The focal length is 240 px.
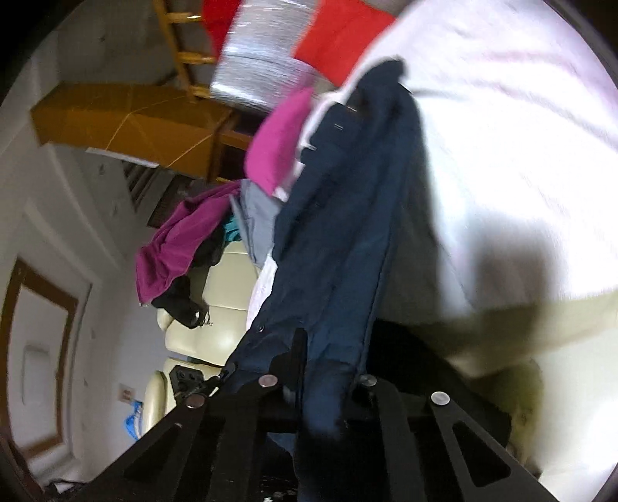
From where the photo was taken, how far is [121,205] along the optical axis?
9.318 feet

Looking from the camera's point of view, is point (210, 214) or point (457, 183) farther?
point (210, 214)

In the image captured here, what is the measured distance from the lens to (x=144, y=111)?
826mm

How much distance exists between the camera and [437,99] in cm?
17.1

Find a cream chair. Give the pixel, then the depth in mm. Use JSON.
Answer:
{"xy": [213, 307], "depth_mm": 899}

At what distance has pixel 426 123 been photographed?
184 mm

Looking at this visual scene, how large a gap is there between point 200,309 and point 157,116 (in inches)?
41.18

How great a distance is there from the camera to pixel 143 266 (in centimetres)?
87.9

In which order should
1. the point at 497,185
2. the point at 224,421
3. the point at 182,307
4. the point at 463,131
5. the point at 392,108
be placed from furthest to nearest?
1. the point at 182,307
2. the point at 392,108
3. the point at 463,131
4. the point at 497,185
5. the point at 224,421

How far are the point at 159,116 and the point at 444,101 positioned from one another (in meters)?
1.344

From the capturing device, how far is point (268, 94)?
941 mm

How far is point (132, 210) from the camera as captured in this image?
330.9 cm

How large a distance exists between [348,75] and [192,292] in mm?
1091

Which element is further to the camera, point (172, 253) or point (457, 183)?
point (172, 253)

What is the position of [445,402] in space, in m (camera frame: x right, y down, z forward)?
(0.046, 0.045, 0.064)

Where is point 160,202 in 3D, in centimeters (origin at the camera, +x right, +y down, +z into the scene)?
(-318.7, -145.8, 406.8)

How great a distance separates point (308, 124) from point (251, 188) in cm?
40.1

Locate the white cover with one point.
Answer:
(522, 155)

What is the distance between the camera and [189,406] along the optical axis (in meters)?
0.063
